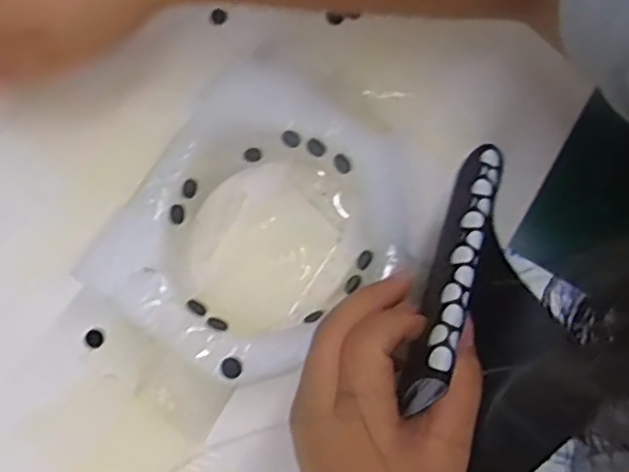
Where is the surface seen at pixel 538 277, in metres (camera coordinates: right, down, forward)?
(0.118, 0.022, 0.357)

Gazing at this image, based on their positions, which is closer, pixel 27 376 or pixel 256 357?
pixel 256 357

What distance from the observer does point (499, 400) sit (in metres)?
0.35

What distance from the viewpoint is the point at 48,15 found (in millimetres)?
325

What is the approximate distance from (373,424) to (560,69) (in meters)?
0.21

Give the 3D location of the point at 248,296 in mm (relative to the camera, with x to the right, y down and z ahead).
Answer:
(-34, 32, 361)

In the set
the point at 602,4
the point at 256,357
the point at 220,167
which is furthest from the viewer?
the point at 220,167

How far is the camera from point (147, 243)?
337 millimetres

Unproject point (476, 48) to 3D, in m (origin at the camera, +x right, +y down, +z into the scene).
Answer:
(0.086, -0.100, 0.363)

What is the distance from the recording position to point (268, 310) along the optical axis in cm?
35.9

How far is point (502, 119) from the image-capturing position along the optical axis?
390 millimetres

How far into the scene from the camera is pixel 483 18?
347 mm

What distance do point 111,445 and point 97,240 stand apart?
0.345 feet

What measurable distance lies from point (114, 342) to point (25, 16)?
0.17 meters

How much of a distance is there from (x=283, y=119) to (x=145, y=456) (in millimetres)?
185

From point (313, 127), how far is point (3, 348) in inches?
7.91

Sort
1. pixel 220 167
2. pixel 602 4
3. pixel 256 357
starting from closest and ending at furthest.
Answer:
pixel 602 4, pixel 256 357, pixel 220 167

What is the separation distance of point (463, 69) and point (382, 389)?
0.20 m

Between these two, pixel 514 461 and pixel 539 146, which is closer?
pixel 514 461

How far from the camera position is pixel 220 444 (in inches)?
13.48

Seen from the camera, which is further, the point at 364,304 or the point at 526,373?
the point at 526,373

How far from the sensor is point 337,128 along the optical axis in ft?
1.15

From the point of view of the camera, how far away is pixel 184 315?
330mm
